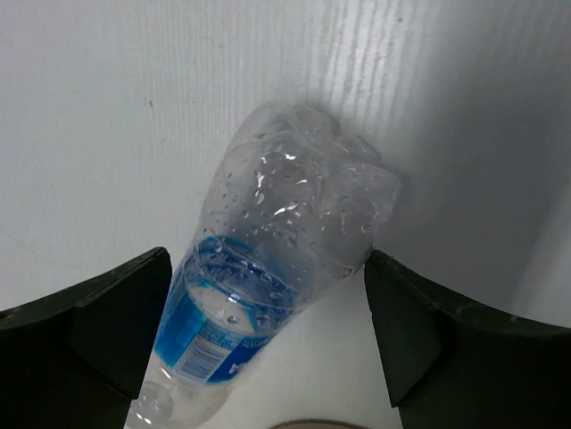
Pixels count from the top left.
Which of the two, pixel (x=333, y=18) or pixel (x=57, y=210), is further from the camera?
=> Pixel (x=57, y=210).
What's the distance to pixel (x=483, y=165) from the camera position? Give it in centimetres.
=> 13.8 cm.
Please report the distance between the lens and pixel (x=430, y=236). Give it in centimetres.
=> 15.5 cm.
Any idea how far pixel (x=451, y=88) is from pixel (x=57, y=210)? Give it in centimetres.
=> 23.6 cm.
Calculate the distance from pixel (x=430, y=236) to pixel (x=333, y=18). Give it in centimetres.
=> 10.0 cm.
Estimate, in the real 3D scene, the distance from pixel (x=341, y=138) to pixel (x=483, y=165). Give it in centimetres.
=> 5.7 cm.
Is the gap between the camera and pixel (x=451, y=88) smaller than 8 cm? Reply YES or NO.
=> NO.
